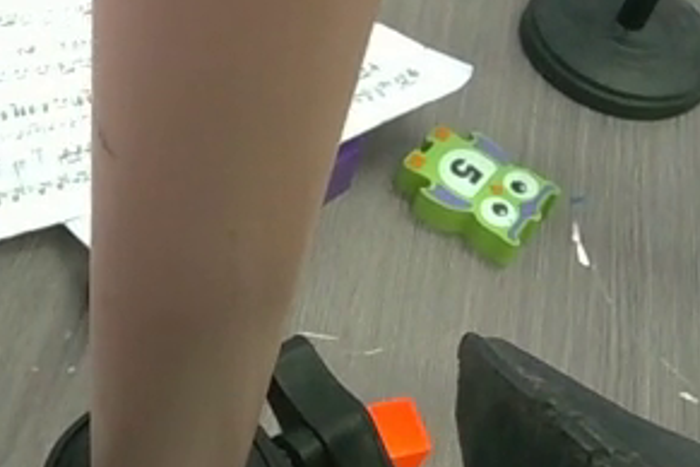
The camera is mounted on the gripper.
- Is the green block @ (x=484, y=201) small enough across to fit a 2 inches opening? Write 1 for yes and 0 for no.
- 0
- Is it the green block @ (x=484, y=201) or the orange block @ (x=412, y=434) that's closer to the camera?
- the orange block
